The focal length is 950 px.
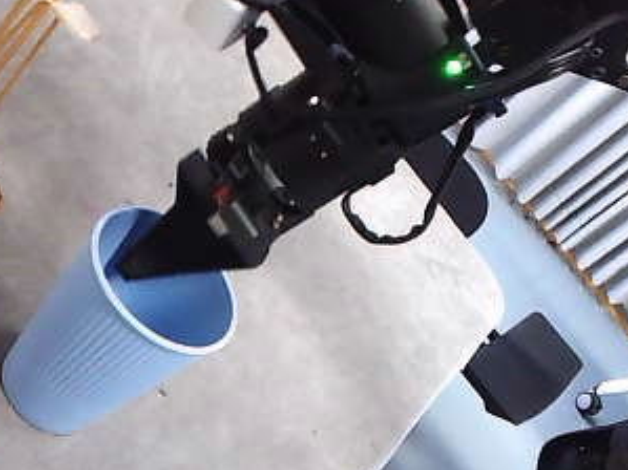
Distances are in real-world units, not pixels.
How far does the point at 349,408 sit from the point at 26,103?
0.301m

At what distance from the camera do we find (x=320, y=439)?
62.3cm

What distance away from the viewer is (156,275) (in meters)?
0.444

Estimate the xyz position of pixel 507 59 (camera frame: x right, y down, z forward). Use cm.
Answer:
(7.6, -6.8, 38.2)

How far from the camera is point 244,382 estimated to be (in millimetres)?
606

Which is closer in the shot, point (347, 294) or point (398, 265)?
point (347, 294)

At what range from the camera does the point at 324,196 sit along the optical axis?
0.412 meters

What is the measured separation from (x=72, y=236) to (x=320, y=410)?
0.203 metres

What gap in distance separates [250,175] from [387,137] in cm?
6.0

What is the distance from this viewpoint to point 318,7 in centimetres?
37.2

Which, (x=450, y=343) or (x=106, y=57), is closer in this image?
(x=106, y=57)

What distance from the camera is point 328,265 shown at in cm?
76.5

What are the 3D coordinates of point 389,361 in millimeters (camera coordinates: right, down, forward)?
(59, 100, 741)

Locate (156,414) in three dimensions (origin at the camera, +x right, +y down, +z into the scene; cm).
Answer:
(-9.0, 10.2, 53.6)

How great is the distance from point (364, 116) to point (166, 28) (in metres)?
0.466

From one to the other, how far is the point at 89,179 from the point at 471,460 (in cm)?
205.8

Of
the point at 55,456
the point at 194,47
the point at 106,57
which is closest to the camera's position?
the point at 55,456

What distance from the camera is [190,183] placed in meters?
0.416

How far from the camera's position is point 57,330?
16.89 inches

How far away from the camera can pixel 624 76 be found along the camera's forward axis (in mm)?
377

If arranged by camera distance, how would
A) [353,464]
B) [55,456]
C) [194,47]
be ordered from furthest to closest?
[194,47], [353,464], [55,456]

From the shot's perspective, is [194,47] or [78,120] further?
[194,47]

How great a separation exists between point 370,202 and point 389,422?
0.843 ft
